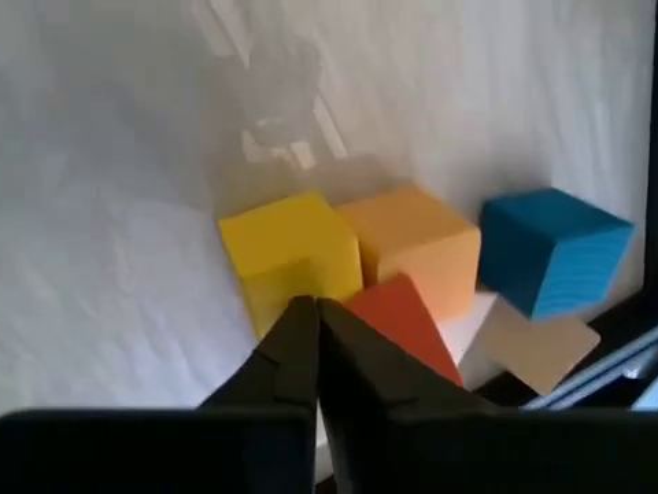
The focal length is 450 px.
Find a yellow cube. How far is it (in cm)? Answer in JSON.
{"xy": [289, 258], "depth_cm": 11.2}
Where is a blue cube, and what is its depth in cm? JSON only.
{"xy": [553, 254], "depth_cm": 13.0}
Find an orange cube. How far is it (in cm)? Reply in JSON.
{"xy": [417, 254], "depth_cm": 12.1}
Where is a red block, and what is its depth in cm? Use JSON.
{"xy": [410, 325], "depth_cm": 11.5}
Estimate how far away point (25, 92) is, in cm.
10.7
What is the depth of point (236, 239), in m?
0.124
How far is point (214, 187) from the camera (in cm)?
13.3
